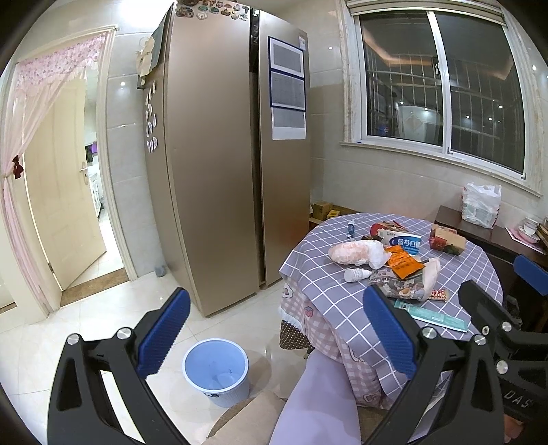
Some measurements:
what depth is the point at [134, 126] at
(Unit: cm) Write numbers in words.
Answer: One hundred nine centimetres
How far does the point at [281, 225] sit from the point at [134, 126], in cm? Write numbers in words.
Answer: One hundred twenty-four centimetres
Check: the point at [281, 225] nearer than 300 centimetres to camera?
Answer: Yes
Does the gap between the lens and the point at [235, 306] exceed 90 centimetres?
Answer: Yes
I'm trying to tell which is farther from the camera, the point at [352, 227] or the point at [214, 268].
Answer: The point at [214, 268]
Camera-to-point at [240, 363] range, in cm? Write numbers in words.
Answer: Seventy-one centimetres
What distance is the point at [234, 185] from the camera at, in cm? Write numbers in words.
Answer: Ninety-nine centimetres
